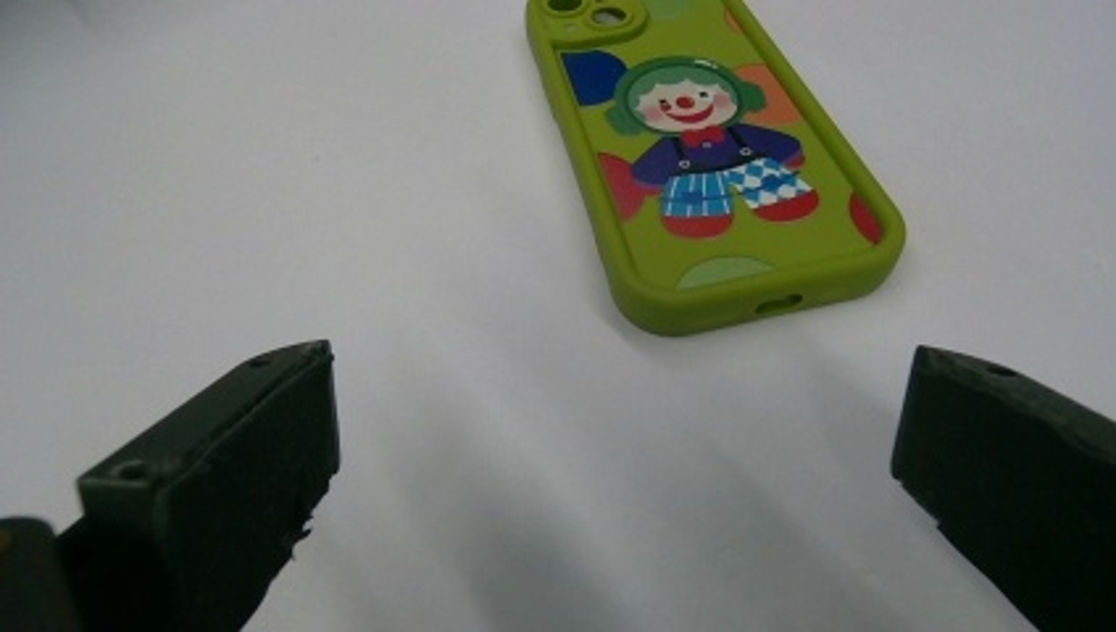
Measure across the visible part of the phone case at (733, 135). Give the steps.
Physical size ≈ 7.4 cm
Endpoints: (580, 186), (820, 107)
Size in the image = √((820 - 580)² + (186 - 107)²) = 253 px
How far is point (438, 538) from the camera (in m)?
0.121
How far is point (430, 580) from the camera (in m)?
0.116
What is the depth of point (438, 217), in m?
0.170
